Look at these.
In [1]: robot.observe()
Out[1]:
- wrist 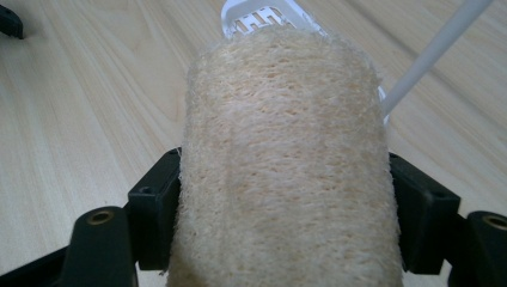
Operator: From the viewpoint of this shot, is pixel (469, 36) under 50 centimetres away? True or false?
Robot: true
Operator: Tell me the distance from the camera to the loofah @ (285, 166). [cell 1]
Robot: 6.2 centimetres
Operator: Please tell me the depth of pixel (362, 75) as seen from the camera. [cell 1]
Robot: 7.4 centimetres
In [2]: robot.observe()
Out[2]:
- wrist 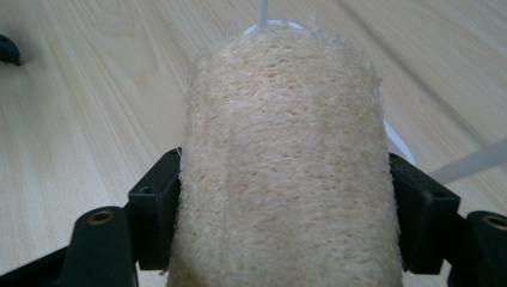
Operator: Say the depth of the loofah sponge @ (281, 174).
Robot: 6.2 centimetres
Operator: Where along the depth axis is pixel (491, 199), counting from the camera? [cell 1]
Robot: 17.5 centimetres
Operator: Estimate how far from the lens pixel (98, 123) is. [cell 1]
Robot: 19.3 centimetres
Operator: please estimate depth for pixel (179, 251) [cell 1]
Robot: 6.8 centimetres
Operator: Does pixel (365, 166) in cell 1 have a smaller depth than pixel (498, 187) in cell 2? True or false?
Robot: true
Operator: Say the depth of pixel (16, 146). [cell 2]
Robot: 18.4 centimetres
